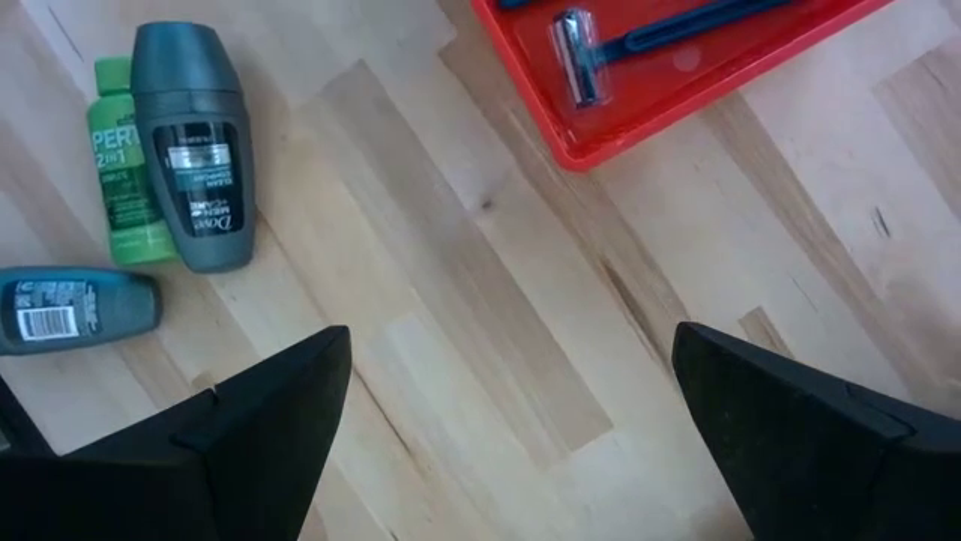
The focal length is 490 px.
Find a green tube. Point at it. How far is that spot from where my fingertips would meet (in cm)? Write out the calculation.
Where the fingertips would meet: pixel (528, 354), depth ~ 10.9 cm
Green tube: pixel (116, 158), depth ~ 22.6 cm
Ahead = object depth - fingertip depth = 22.6 - 10.9 = 11.7 cm
Right of the fingertips ~ -18.2 cm
Down from the fingertips ~ -7.1 cm
Total distance = sqrt(ahead**2 + right**2 + down**2) = sqrt(11.7**2 + (-18.2)**2 + (-7.1)**2) = 22.8 cm
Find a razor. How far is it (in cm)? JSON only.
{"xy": [578, 57], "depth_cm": 20.9}
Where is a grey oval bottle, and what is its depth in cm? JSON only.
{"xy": [192, 143], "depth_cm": 20.9}
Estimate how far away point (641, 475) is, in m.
0.238
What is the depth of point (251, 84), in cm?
24.0
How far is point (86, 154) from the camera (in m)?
0.254
